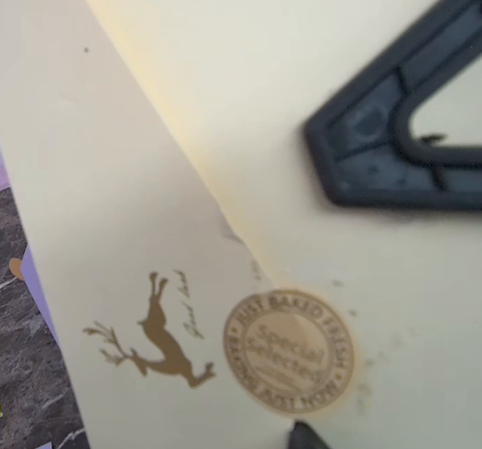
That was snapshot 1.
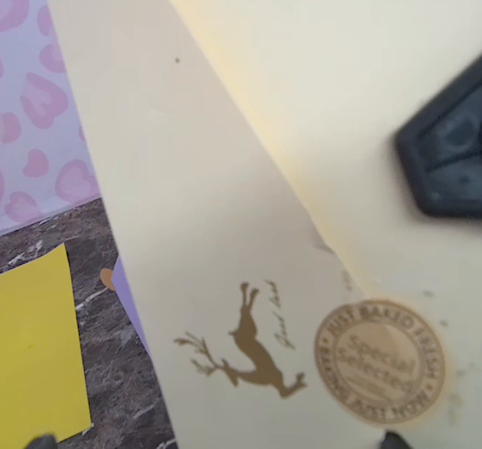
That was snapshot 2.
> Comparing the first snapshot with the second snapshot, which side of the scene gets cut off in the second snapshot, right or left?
right
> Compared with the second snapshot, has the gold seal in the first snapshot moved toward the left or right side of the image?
left
